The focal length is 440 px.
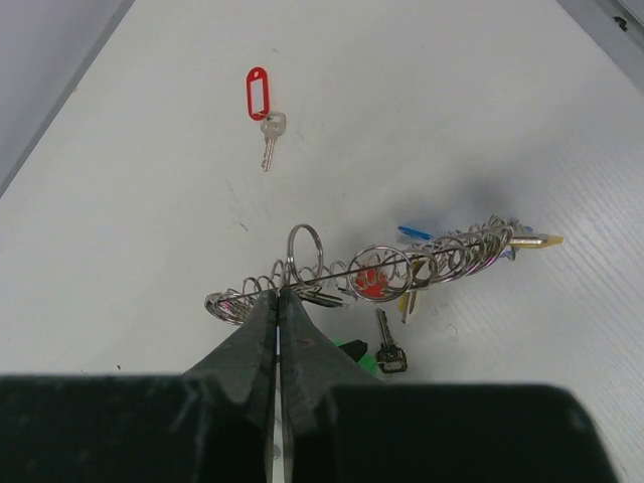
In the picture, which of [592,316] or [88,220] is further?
[88,220]

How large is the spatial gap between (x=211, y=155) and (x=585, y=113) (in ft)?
1.01

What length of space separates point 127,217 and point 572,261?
43.0 cm

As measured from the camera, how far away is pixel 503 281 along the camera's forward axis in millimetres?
319

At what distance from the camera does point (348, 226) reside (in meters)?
0.37

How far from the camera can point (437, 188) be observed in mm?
335

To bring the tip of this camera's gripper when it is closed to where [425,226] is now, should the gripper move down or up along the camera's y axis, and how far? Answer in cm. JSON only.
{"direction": "up", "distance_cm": 3.0}

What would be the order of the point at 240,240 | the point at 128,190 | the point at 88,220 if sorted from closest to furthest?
the point at 240,240
the point at 128,190
the point at 88,220

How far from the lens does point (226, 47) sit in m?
0.41

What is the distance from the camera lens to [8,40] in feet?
1.43

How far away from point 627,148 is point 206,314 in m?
0.37

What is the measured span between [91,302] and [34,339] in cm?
14.5

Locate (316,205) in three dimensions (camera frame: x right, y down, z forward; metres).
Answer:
(-0.006, -0.031, 0.378)

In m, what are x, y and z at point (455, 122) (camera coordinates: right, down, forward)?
(0.096, -0.087, 0.328)

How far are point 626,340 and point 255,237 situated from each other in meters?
0.29

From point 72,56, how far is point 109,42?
0.06 metres

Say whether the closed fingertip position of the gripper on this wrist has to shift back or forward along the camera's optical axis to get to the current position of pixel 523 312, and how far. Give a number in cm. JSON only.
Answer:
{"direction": "forward", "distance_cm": 16.7}

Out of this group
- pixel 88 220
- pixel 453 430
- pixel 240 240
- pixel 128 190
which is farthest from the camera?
pixel 88 220

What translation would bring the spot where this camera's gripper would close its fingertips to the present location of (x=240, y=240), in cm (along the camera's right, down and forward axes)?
(-6.4, -1.9, 26.5)

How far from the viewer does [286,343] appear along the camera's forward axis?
0.10m

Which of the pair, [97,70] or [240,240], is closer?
[240,240]

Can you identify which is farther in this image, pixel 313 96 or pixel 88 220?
pixel 88 220

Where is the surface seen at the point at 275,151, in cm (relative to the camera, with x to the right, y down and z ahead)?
(-4.3, -8.2, 39.2)

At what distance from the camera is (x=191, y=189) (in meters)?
0.44

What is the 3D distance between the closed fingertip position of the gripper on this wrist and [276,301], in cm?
2.0

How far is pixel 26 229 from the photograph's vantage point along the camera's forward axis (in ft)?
1.87

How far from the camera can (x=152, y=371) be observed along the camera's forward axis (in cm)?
47.5
